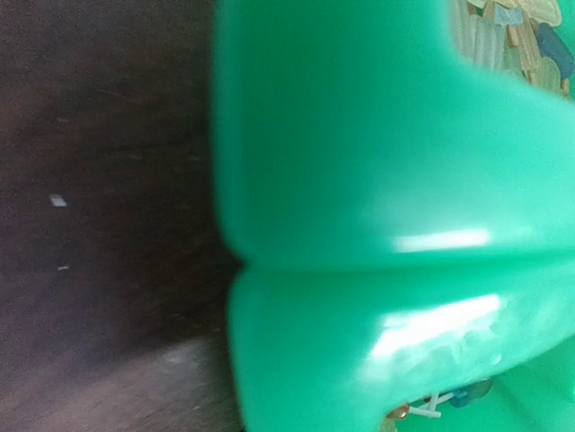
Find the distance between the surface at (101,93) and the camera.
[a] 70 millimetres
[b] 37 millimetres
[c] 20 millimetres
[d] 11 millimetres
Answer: a
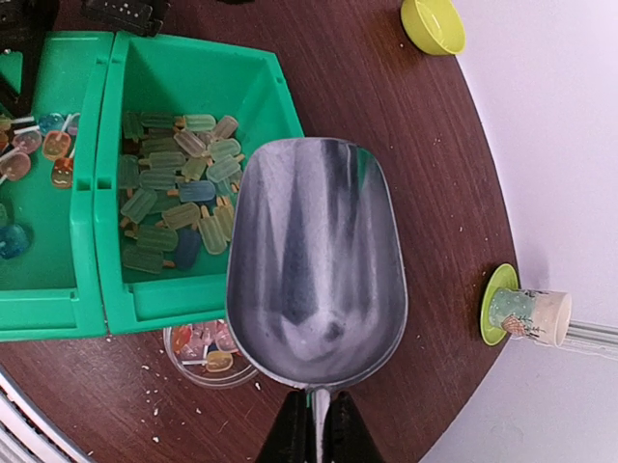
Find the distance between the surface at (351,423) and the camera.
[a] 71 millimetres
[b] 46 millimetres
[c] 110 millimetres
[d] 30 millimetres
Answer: a
